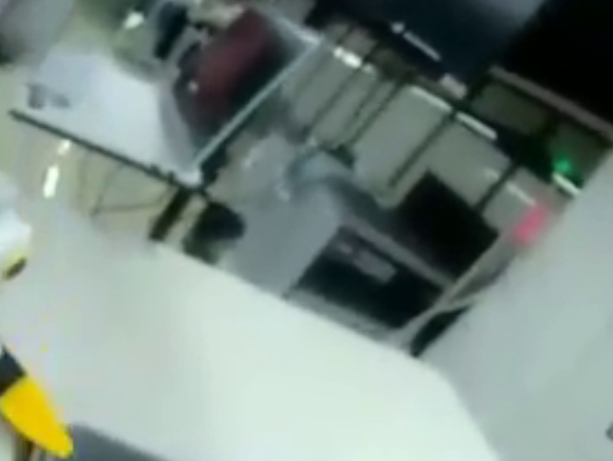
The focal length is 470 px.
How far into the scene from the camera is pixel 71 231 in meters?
0.571

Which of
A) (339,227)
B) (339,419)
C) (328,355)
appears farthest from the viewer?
(339,227)

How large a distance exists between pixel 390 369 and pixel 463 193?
3.237 m

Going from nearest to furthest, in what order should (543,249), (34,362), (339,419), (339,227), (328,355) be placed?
(34,362) < (339,419) < (328,355) < (339,227) < (543,249)

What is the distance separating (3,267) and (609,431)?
2736mm

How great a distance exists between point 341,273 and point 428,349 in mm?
1073

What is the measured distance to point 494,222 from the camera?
356.8cm

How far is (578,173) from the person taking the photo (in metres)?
3.186

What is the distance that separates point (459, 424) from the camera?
956 millimetres

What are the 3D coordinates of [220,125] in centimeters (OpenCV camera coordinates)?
(-11.2, -14.2, 60.8)

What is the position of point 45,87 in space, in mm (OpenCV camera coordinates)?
(-340, -204, 538)

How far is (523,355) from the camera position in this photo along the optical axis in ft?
8.533

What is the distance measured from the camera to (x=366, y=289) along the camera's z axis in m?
2.678

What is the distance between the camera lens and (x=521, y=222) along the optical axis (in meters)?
3.059

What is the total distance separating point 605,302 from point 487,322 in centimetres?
81.4

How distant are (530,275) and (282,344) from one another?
2593 millimetres

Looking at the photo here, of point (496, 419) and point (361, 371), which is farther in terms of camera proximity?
point (496, 419)

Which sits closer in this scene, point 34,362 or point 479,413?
point 34,362

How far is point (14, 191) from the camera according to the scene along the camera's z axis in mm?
285

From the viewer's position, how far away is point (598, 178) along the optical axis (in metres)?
2.738

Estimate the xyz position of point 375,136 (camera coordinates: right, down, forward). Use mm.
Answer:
(737, -1021, 4958)

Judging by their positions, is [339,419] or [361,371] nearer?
[339,419]

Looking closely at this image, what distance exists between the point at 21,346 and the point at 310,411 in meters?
0.393
